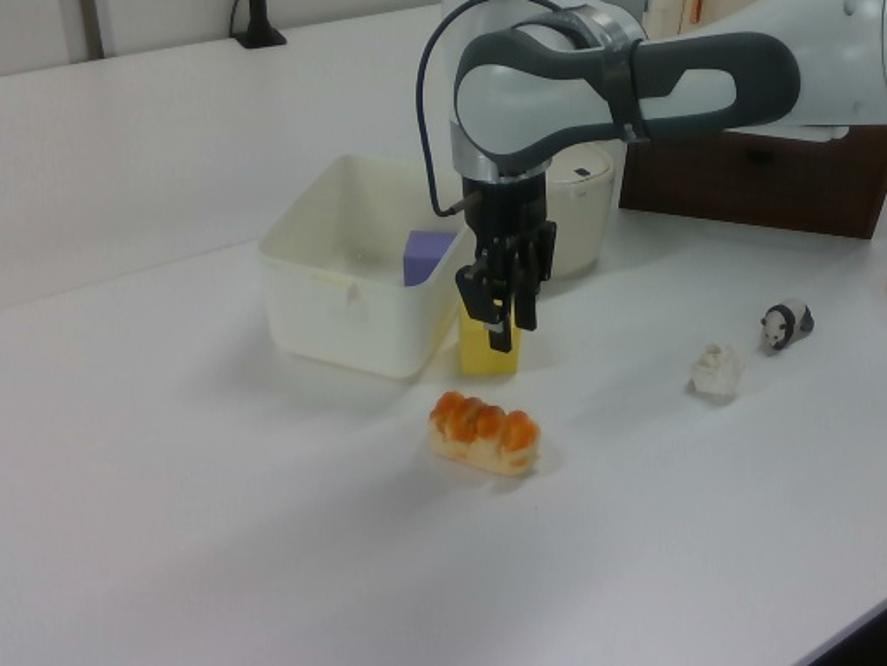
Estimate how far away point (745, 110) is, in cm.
67.0
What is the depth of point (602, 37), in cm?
78.8
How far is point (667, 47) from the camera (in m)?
0.684
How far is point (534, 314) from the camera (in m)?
1.017
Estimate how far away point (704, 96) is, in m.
0.676
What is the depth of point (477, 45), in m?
0.756
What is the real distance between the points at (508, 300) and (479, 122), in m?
0.255
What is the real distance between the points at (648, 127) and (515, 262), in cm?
27.8
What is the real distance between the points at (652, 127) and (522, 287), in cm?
34.3
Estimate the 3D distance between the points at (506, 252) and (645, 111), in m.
0.284
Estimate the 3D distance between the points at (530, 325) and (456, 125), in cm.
23.1
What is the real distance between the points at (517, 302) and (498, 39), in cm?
34.1
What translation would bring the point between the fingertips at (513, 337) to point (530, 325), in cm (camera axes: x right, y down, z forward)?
1.6, -1.1, 1.0
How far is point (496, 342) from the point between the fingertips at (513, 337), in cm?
3.3
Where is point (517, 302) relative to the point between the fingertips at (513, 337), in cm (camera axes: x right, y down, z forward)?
0.3, -3.3, 0.7
